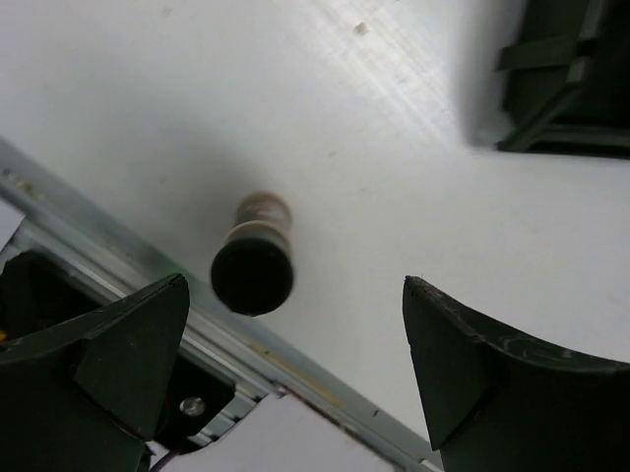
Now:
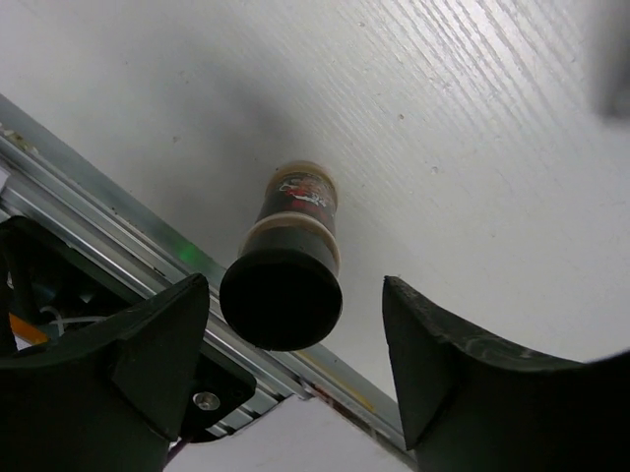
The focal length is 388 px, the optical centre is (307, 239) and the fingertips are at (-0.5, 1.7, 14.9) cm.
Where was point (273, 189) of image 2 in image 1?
[241, 211]
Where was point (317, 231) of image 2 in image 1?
[276, 232]
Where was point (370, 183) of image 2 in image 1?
[315, 205]
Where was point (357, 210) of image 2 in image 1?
[308, 227]
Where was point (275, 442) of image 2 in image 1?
[255, 443]
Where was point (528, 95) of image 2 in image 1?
[421, 134]
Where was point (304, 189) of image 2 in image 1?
[264, 207]
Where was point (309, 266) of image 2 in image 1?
[272, 253]
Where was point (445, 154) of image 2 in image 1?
[369, 180]
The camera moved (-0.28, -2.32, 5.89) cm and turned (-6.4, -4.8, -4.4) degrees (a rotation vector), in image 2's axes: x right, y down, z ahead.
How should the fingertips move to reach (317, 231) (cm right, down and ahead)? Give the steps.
Same point in image 1: (276, 232)
Lens distortion: small
Without the rotation = (276, 232) rotated by (6.4, 4.8, 4.4) degrees = (311, 187)
Parallax in y = 187 − 231 = -44 px
Pixels from centre = 187 − 239 = -52 px
Depth = (focal length × move down − pixels from centre × move ahead) ÷ parallax = (388 × (-2.32) − (-52) × 5.89) ÷ (-44) = (-900.16 − (-306.28)) ÷ (-44) = -593.88 ÷ (-44) = 13.5 cm
Right of the camera = (x − centre x) × depth ÷ focal length = (317 − 307) × 13.5 ÷ 388 = 0.3 cm
Down from the camera = (y − centre y) × depth ÷ focal length = (231 − 239) × 13.5 ÷ 388 = -0.3 cm
Offset = (right, down, depth) − fingertips = (0.3, -0.3, 13.5) − (-0.5, 1.7, 14.9) = (0.8, -2.0, -1.4) cm
Between the fingers? no
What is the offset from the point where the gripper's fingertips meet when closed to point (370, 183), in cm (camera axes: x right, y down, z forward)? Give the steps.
Same point in image 1: (315, 205)
Lens distortion: small
Without the rotation = (315, 205) rotated by (6.4, 4.8, 4.4) degrees = (352, 162)
Parallax in y = 162 − 183 = -21 px
Pixels from centre = 162 − 239 = -77 px
Depth = (focal length × move down − pixels from centre × move ahead) ÷ parallax = (388 × (-2.32) − (-77) × 5.89) ÷ (-21) = (-900.16 − (-453.53)) ÷ (-21) = -446.63 ÷ (-21) = 21.3 cm
Right of the camera = (x − centre x) × depth ÷ focal length = (370 − 307) × 21.3 ÷ 388 = 3.5 cm
Down from the camera = (y − centre y) × depth ÷ focal length = (183 − 239) × 21.3 ÷ 388 = -3.1 cm
Offset = (right, down, depth) − fingertips = (3.5, -3.1, 21.3) − (-0.5, 1.7, 14.9) = (4.0, -4.8, 6.4) cm
Between the fingers? no
